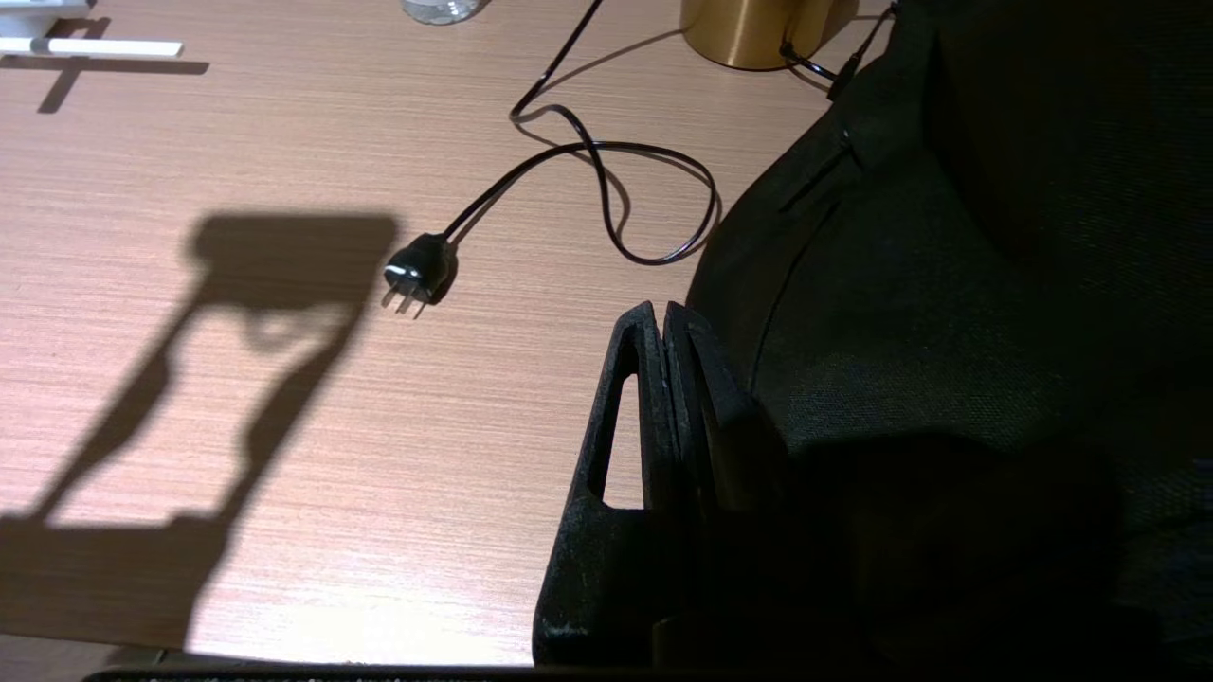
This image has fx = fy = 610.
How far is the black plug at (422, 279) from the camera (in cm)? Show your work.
Actual span ≈ 3.7 cm
Edge pixels: (394, 254), (442, 297)
Span in the image = sqrt((442 - 394)^2 + (297 - 254)^2) = 64 px
Depth = focal length * actual span / span in the image = 610 * 3.7 / 64 = 35.3 cm
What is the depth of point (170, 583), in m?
0.290
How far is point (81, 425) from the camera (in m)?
0.329
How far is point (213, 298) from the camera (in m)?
0.367
